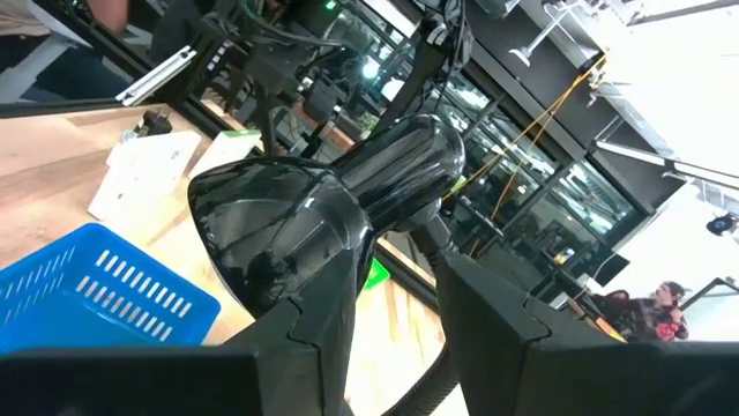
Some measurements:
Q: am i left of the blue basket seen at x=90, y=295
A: no
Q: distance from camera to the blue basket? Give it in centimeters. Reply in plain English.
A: In this image, the depth of the blue basket is roughly 27.8 centimetres.
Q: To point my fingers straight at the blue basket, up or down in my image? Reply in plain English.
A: Seen from the hand camera, aiming at the blue basket calls for a shift down.
